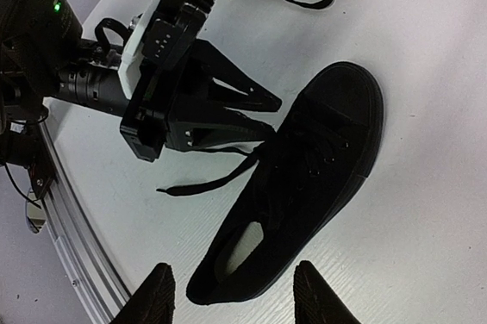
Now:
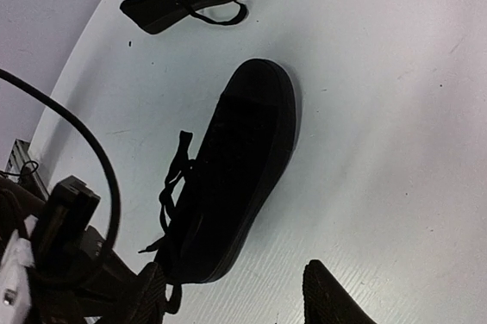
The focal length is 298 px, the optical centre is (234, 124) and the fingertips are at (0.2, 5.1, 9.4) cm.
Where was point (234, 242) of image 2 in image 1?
[285, 266]
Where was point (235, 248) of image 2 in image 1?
[283, 271]
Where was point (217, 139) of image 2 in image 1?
[292, 149]
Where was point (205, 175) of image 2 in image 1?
[273, 191]
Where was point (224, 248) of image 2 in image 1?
[275, 271]
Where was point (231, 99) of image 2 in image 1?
[314, 105]
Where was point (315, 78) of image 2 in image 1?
[404, 100]
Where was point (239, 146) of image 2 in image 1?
[316, 165]
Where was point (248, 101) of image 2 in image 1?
[335, 113]
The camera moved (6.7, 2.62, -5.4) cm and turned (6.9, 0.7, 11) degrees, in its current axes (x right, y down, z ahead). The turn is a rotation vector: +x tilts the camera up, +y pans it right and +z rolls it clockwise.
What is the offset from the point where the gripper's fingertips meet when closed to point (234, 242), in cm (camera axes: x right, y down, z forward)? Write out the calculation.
Match in image 1: (285, 266)
Lens distortion: too large to triangulate
Depth by eye: about 27.6 cm
Right of the camera: about 0.0 cm
Down from the camera: about 11.5 cm
From the fingertips = (right, down, depth) - fingertips = (0.0, 11.5, 27.6) - (0.2, 5.1, 9.4) = (-0.2, 6.4, 18.2) cm
Is that point where the fingertips would close? no
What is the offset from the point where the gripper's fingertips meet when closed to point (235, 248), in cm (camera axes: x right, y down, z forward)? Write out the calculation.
Match in image 1: (283, 271)
Lens distortion: too large to triangulate
Depth by eye: about 28.5 cm
Right of the camera: about 0.2 cm
Down from the camera: about 12.6 cm
From the fingertips = (right, down, depth) - fingertips = (0.2, 12.6, 28.5) - (0.2, 5.1, 9.4) = (0.0, 7.5, 19.1) cm
Is that point where the fingertips would close? no
